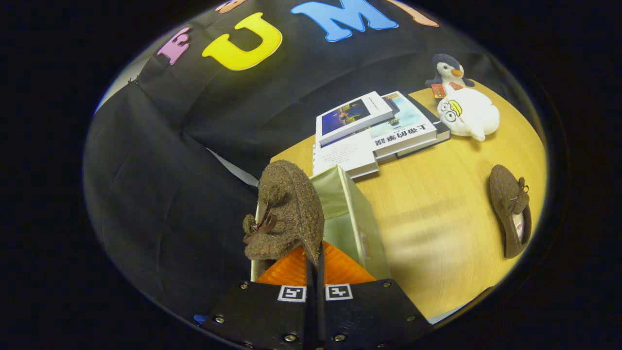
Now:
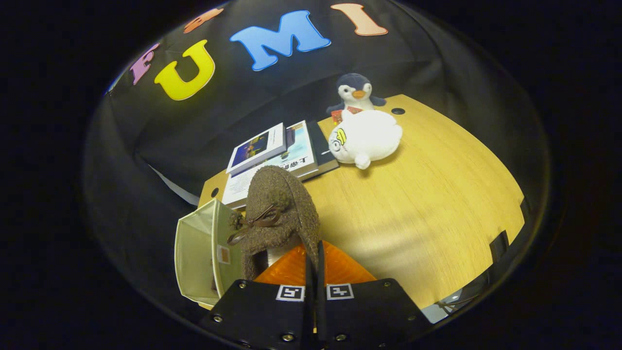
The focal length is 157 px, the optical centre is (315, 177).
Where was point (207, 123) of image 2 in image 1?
[276, 93]
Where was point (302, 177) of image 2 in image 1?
[414, 147]
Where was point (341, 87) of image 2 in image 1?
[440, 64]
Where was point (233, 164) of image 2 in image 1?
[323, 132]
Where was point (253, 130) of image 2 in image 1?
[333, 101]
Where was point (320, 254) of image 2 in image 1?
on the gripper
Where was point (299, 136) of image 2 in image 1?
[401, 105]
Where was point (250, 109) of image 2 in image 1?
[330, 77]
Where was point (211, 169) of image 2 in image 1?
[279, 144]
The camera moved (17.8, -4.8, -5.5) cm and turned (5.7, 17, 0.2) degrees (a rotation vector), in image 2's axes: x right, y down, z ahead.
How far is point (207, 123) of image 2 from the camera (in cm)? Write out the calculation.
Match in image 1: (276, 93)
Lens distortion: too large to triangulate
Depth by eye: about 52.3 cm
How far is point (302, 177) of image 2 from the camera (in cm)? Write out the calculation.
Match in image 1: (414, 147)
Lens distortion: too large to triangulate
Depth by eye: about 42.6 cm
